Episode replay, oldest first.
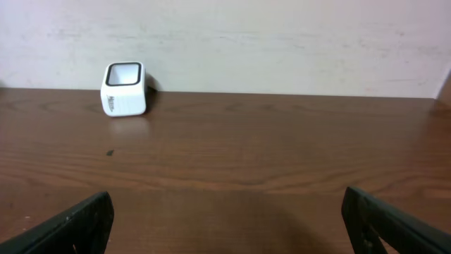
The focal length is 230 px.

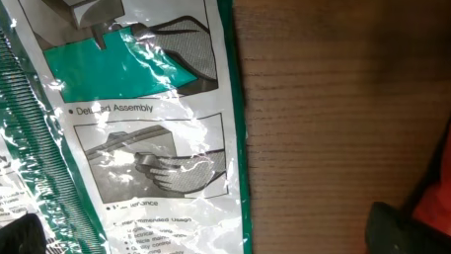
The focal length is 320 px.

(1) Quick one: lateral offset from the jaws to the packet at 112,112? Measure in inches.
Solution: left: 1.1
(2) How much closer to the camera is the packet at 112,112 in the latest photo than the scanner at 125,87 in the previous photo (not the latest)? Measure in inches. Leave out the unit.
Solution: 13.9
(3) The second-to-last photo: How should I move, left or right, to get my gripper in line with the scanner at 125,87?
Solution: left
